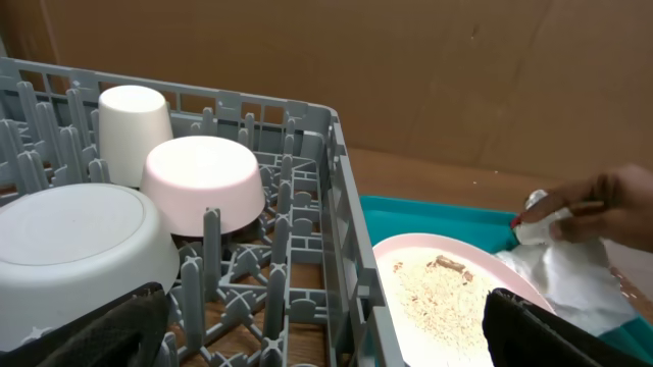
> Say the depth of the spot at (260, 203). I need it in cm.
32.1 cm
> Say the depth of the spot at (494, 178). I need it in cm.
61.1 cm
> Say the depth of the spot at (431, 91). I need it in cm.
56.8 cm
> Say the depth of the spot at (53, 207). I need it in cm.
21.5 cm
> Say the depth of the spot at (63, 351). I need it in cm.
5.9 cm
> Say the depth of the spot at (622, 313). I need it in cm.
30.8 cm
